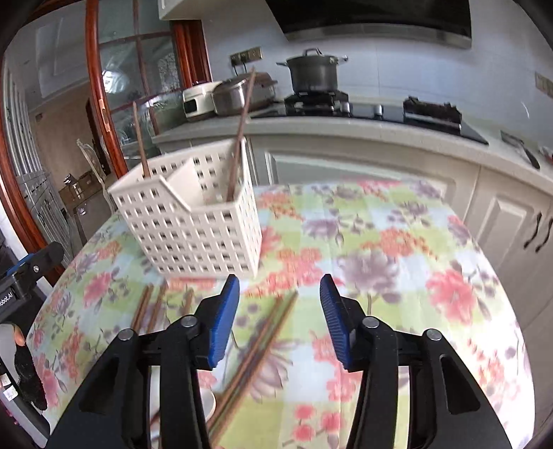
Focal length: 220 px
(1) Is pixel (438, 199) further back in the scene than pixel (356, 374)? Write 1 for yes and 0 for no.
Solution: 1
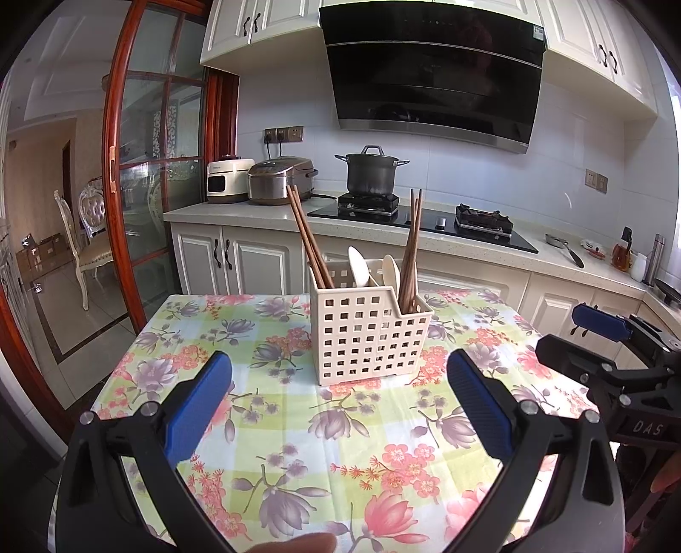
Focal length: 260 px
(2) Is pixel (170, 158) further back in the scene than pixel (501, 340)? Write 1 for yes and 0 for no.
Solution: 1
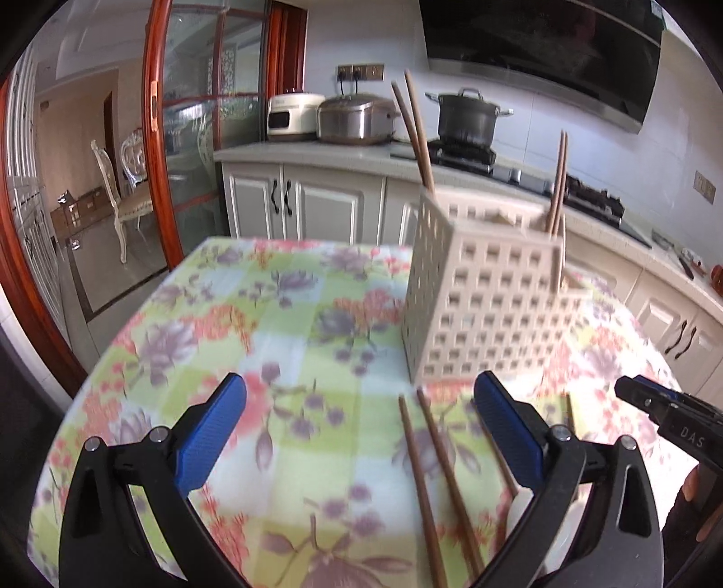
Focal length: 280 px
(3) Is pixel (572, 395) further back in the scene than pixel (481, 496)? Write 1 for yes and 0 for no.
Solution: 1
